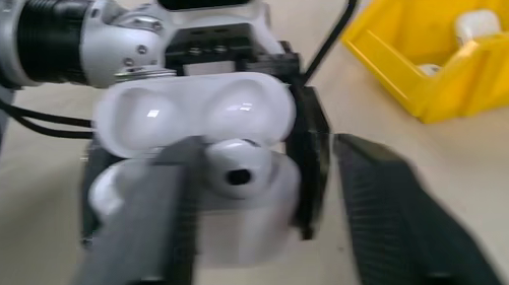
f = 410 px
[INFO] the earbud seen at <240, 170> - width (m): 0.016
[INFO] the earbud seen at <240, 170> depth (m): 0.102
